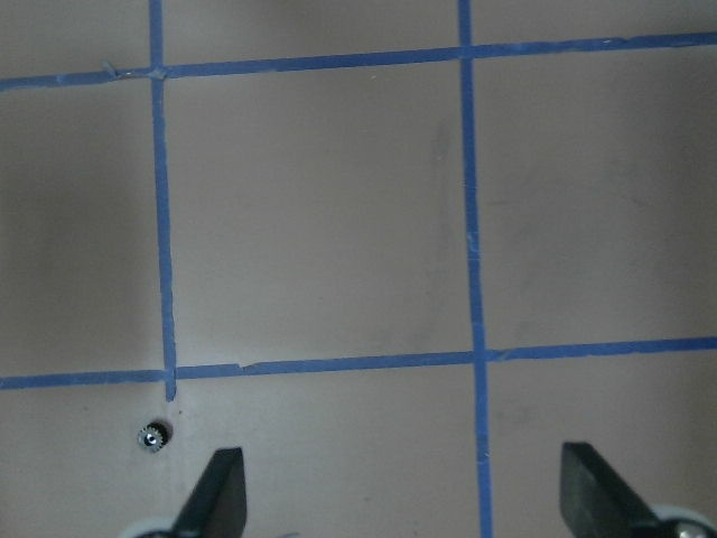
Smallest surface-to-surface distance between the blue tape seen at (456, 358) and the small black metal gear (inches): 1.6 inches
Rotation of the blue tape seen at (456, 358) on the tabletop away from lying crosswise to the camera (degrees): 3 deg
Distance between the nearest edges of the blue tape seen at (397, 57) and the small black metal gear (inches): 10.8 inches
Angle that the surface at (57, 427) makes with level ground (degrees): 0 deg
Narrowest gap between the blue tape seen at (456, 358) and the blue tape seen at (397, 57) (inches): 8.9 inches
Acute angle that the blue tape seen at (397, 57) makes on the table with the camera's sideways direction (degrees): 3 deg
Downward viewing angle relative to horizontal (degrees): 88 deg
